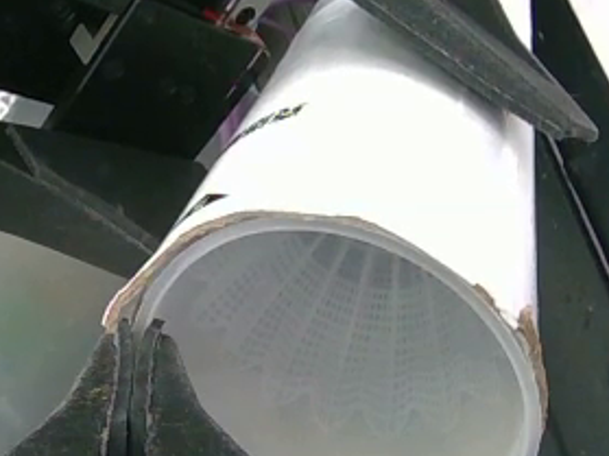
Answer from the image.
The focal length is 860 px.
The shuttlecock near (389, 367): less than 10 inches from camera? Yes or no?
Yes.

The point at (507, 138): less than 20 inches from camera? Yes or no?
Yes.

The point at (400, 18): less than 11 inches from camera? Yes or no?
Yes.

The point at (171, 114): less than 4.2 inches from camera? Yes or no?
No.

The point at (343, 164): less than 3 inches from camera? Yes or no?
No.

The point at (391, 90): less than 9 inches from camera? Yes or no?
Yes.

